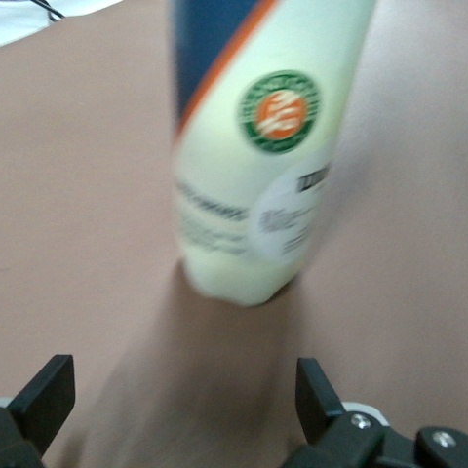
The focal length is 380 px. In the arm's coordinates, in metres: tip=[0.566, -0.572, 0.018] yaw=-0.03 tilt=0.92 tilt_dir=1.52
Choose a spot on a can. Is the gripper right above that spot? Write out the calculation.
Can: pixel (255, 166)
Where the gripper would land: (186, 395)
Error right in the image ~ 0.026 m
Error up in the image ~ 0.041 m
Image right, in the arm's axes = (cos(yaw), sin(yaw)) = (cos(-0.03), sin(-0.03)) = (1.000, -0.030)
Image up, in the arm's axes = (-sin(yaw), cos(yaw)) = (0.030, 1.000)
Move = error right * image right + error up * image up = 0.026 * (1.000, -0.030) + 0.041 * (0.030, 1.000) = (0.027, 0.040) m
New position = tip + move = (0.566, -0.572) + (0.027, 0.040) = (0.593, -0.532) m
Distance to move = sqrt(0.027**2 + 0.040**2) = 0.048 m
Lined up (within 0.02 m)? 0.048 >= 0.02, so no
